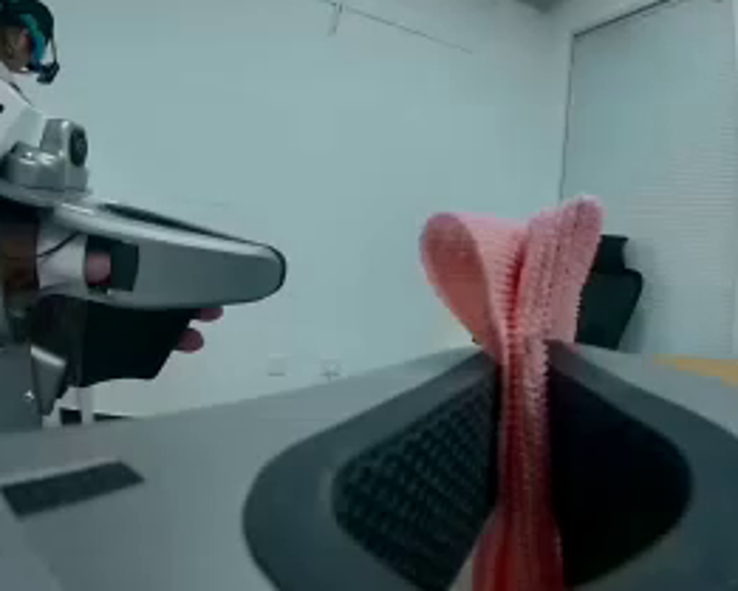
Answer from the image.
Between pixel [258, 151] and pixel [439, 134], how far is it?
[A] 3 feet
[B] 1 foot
[A]
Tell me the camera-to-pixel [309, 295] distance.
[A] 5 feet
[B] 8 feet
[B]
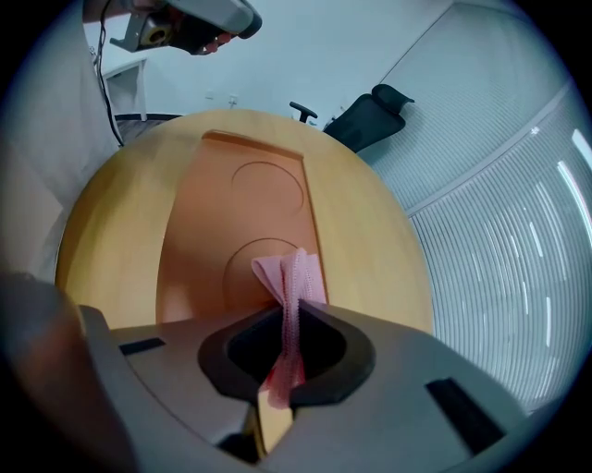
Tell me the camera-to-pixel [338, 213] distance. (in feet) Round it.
1 foot
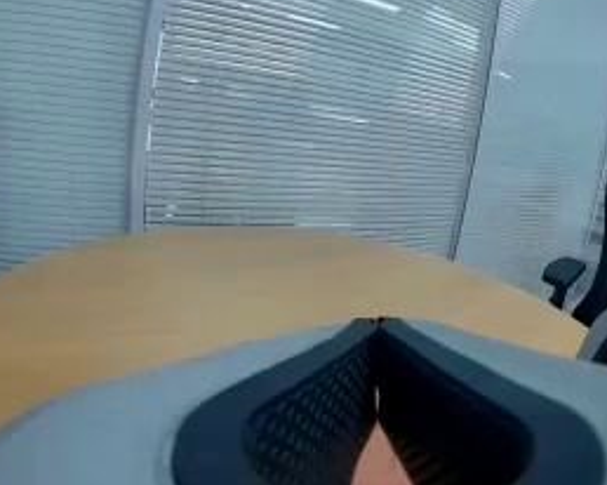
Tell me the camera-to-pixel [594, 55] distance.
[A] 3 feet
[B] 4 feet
[B]
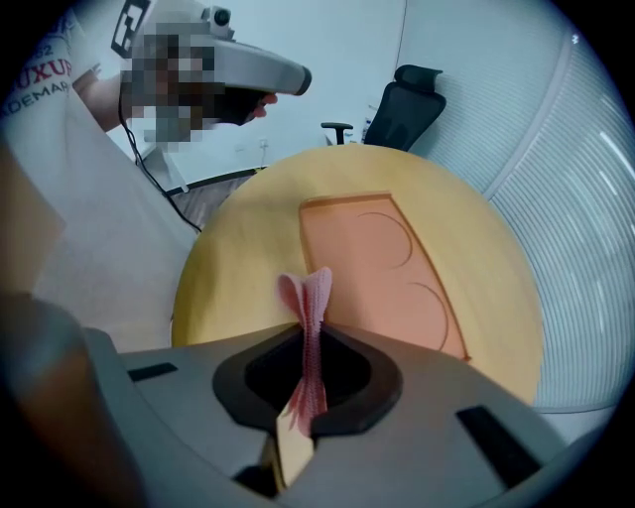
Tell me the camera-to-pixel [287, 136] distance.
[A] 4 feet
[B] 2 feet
[A]
